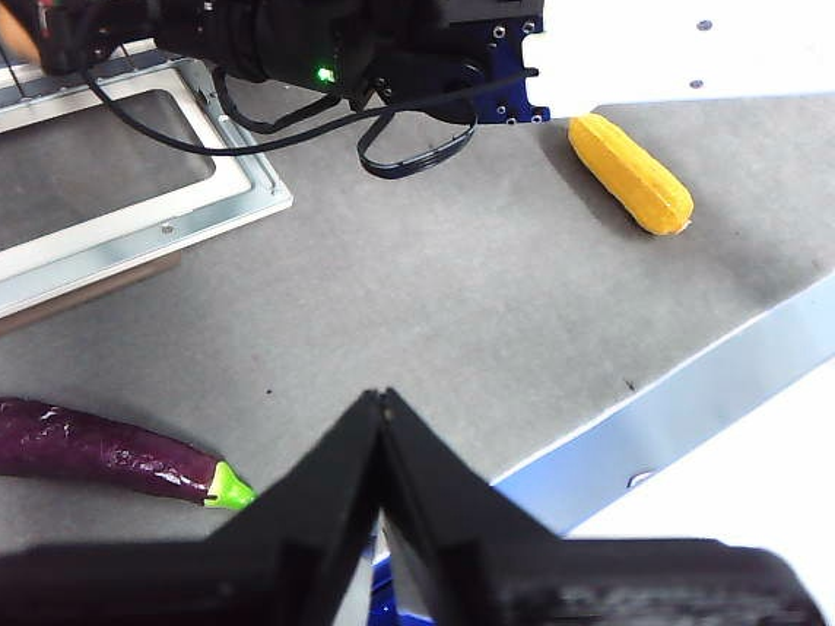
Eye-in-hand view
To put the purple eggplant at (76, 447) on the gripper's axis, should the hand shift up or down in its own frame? It's down.
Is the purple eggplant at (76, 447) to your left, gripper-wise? yes
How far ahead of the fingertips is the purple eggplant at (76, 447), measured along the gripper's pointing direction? 20.9 cm along the approach axis.
